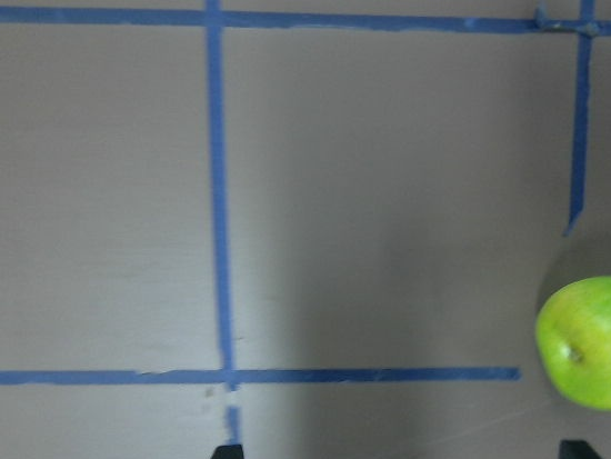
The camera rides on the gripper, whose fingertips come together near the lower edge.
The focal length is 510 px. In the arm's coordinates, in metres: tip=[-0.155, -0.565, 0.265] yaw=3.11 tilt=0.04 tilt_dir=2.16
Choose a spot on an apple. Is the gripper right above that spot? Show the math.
Apple: pixel (608, 336)
Where the gripper would land: (368, 305)
Offset right in the picture ≈ 0.142 m
Offset up in the picture ≈ -0.006 m
Picture right, in the arm's axes = (cos(yaw), sin(yaw)) = (cos(3.11), sin(3.11)) = (-1.000, 0.032)
Picture up, in the arm's axes = (-sin(yaw), cos(yaw)) = (-0.032, -1.000)
Move = offset right × picture right + offset up × picture up = 0.142 × (-1.000, 0.032) + (-0.006) × (-0.032, -1.000) = (-0.142, 0.011) m
Target = tip + move = (-0.155, -0.565) + (-0.142, 0.011) = (-0.297, -0.554) m
Distance to move = √((-0.142)² + 0.011²) = 0.142 m
Lined up (within 0.02 m)? 0.142 ≥ 0.02, so no
